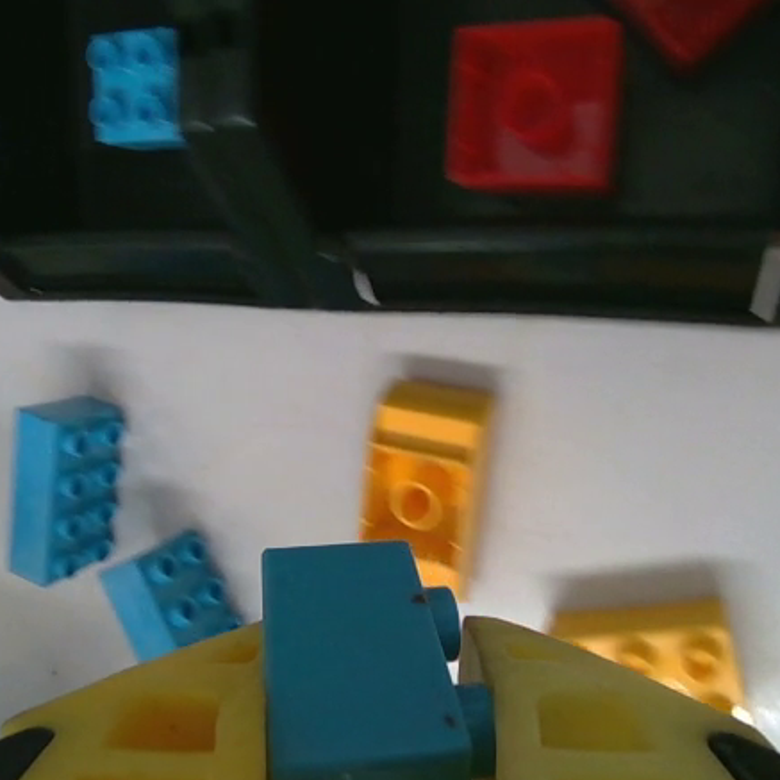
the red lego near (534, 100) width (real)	3.5 cm.
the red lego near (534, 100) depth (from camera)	14.7 cm.
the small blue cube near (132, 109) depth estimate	21.2 cm.
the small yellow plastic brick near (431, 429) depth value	19.4 cm.
